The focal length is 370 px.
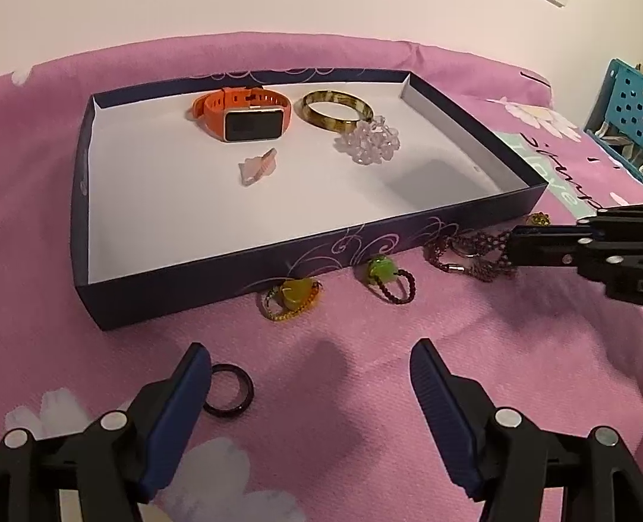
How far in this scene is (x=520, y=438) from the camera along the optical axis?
65 mm

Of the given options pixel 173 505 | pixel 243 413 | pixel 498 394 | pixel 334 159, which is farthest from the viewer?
pixel 334 159

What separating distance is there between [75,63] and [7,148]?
99mm

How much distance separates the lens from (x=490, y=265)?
0.206 m

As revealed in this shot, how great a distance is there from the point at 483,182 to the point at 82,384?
0.967ft

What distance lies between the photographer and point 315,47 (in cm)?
33.6

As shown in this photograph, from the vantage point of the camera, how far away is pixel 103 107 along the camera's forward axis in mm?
222

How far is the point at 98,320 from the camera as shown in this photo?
0.130 meters

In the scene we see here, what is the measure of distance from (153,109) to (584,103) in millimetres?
918

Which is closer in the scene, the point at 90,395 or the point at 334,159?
the point at 90,395

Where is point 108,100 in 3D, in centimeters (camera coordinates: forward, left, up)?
(22.1, 15.9, 12.0)

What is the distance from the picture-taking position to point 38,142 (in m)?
0.218

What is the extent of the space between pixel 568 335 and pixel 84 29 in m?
0.450

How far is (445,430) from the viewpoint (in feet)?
0.272

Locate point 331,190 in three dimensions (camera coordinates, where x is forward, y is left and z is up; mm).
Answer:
(223, -7, 43)

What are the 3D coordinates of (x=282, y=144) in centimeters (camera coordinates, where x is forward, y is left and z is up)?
(24.8, 2.7, 8.3)

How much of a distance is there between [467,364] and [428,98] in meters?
0.263

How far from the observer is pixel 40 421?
4.06 inches

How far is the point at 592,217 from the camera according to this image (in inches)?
7.50

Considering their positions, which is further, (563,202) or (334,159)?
(563,202)

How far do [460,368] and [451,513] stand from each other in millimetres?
68

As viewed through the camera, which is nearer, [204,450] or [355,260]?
[204,450]

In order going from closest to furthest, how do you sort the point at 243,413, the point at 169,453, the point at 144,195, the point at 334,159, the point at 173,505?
the point at 169,453 → the point at 173,505 → the point at 243,413 → the point at 144,195 → the point at 334,159
